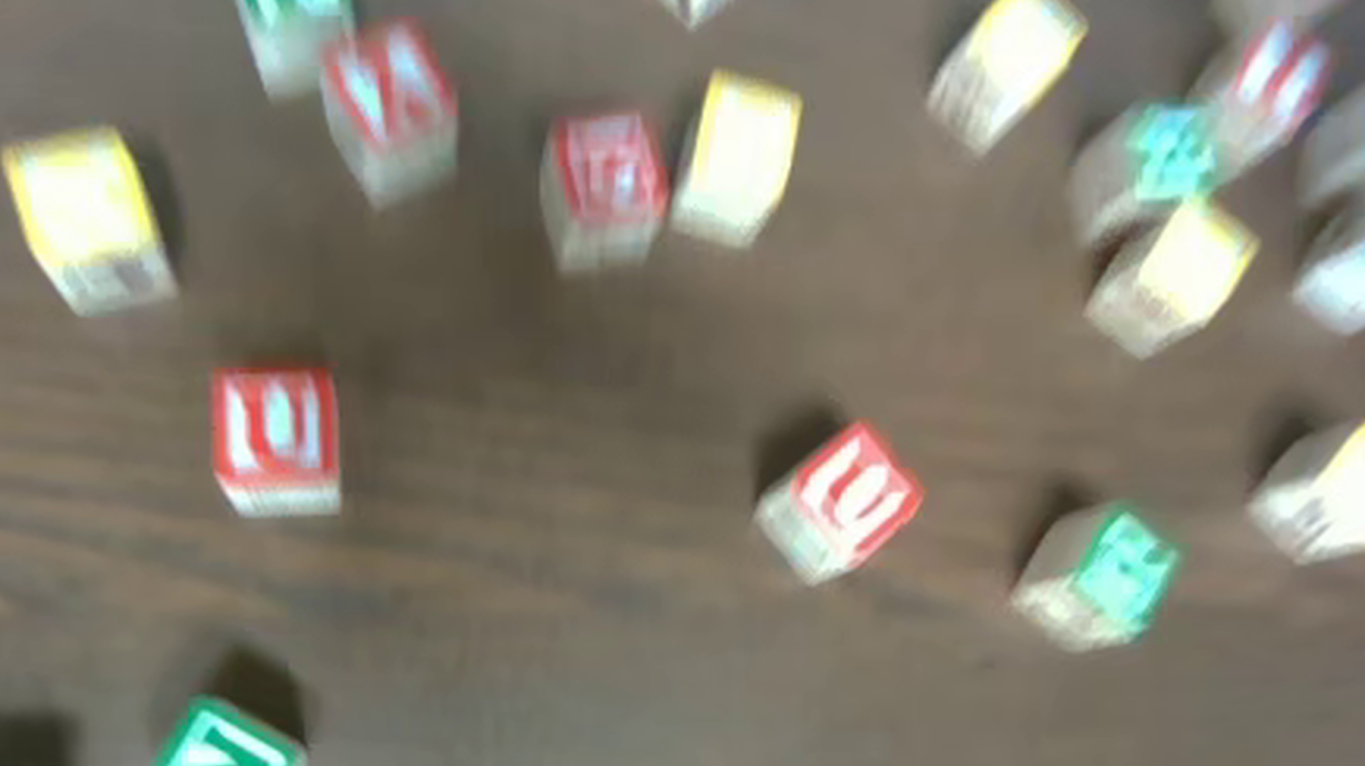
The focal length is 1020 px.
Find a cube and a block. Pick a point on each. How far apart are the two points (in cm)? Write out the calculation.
Cube: at (271, 403), depth ≈ 26.7 cm
Block: at (70, 171), depth ≈ 26.7 cm
Offset across the image ≈ 8.2 cm
Depth offset = 26.7 - 26.7 = 0.0 cm
Straight-line distance = √(offset across the image² + depth offset²) = √(8.2² + 0.0²) = 8.2 cm
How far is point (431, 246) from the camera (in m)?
0.316
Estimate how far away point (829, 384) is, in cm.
33.4
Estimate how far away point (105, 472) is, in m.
0.285
